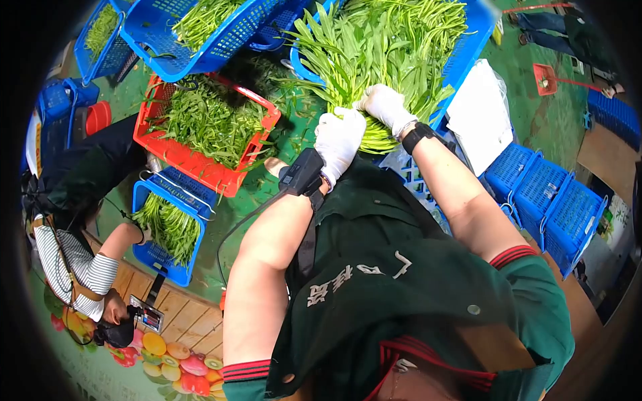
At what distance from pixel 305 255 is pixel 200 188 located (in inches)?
36.14

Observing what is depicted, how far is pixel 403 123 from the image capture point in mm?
306

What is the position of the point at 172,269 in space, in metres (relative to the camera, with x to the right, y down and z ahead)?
(-0.984, 0.438, 1.040)

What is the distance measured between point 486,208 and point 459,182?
61 millimetres

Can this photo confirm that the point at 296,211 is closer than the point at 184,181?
Yes

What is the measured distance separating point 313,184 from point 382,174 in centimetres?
26.4

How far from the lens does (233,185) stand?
0.814m

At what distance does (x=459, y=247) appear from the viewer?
0.570 ft

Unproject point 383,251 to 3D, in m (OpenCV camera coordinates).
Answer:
(0.060, 0.049, 0.189)

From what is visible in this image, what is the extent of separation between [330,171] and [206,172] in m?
0.748

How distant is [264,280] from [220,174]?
2.686 feet

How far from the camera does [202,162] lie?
0.866m

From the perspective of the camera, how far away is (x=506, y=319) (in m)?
0.092

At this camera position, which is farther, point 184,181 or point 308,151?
point 184,181

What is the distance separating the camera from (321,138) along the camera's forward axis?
344mm

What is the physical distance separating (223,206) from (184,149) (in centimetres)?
46.2

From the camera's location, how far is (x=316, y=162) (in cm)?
27.8

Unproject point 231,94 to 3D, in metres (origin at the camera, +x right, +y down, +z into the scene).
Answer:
(-0.410, -0.478, 0.784)

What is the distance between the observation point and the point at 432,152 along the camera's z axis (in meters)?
0.276

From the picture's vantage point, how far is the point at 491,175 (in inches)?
38.54
